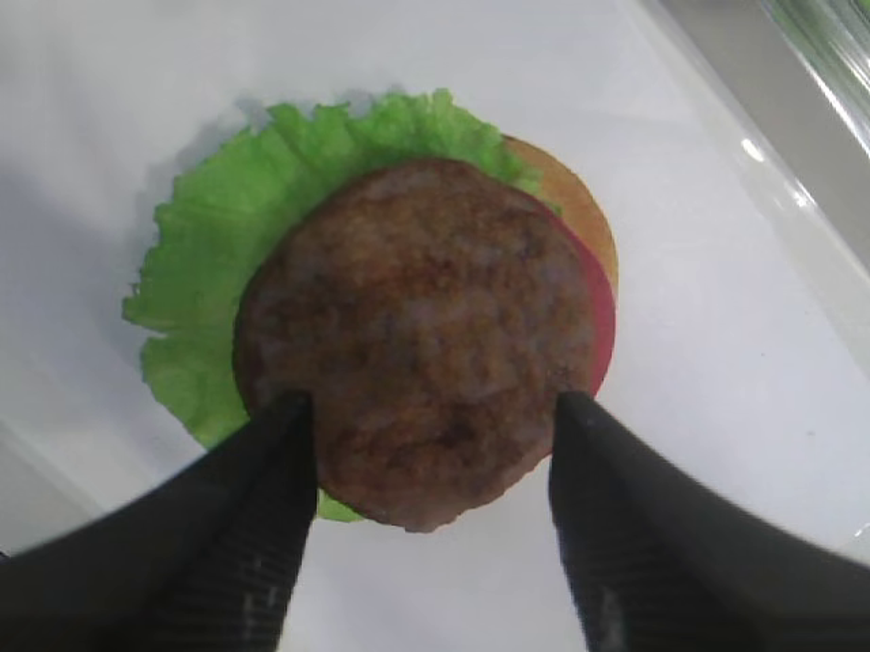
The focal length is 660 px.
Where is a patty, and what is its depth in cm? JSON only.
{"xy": [424, 302], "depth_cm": 16.1}
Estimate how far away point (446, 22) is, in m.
0.197
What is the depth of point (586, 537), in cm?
10.1
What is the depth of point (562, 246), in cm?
17.3
